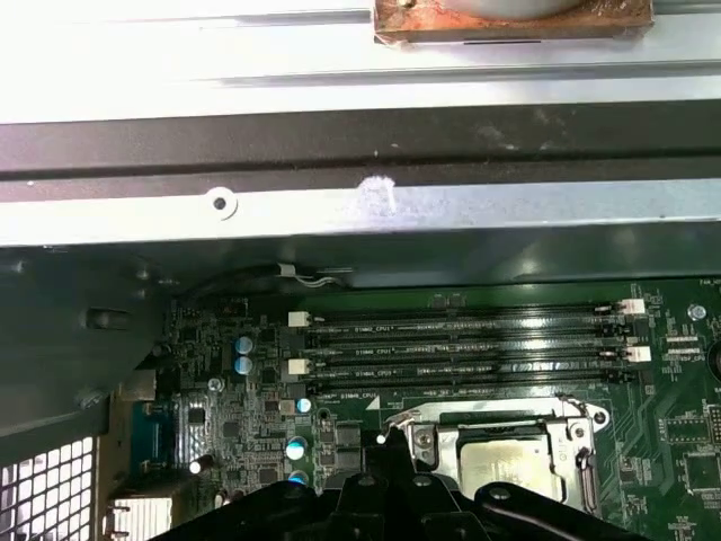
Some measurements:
Query: please estimate depth for pixel column 527, row 395
Result: approx. 0.203 m
Query: Guess how far pixel column 504, row 434 is from the lens.
Result: approx. 0.196 m
Query: What depth would a depth sensor at the camera report for pixel column 667, row 132?
Result: approx. 0.065 m
Query: Would you say pixel column 514, row 469 lies more than 0.29 m from where the camera is? (Y/N)
Result: N
Query: how far between pixel column 514, row 469 and pixel column 527, row 395
Result: approx. 0.033 m
Query: Estimate the camera's range to pixel column 418, row 282.
Result: approx. 0.205 m
Query: Find the distance between pixel column 509, row 446 and the camera.
Result: approx. 0.194 m
Query: Pixel column 41, row 214 closer than 0.036 m to the lens? (Y/N)
Result: N
